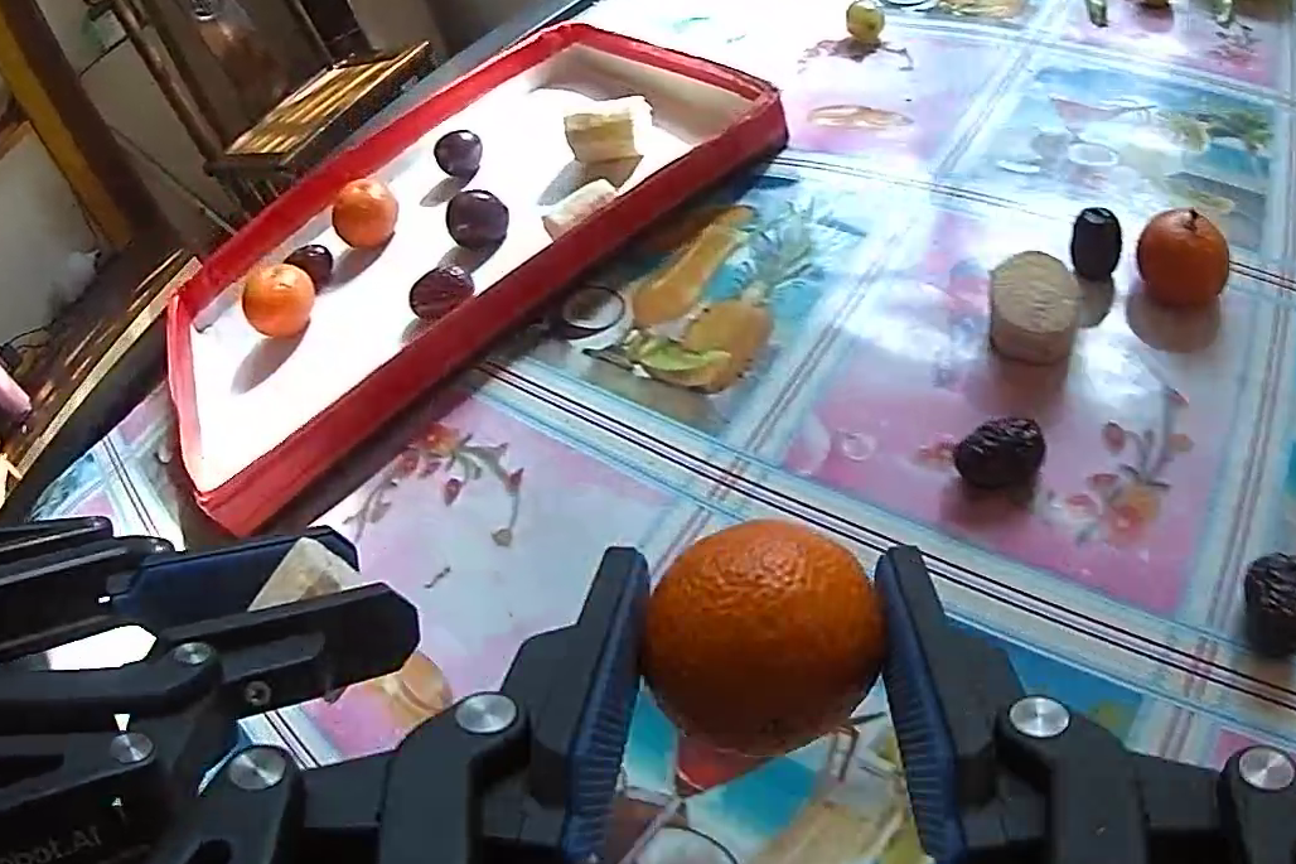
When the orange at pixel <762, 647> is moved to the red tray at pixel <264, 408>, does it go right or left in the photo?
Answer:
Left.
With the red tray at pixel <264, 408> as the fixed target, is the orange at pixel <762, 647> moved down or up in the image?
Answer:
Up.
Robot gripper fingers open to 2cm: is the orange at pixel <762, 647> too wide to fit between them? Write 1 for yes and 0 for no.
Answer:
1
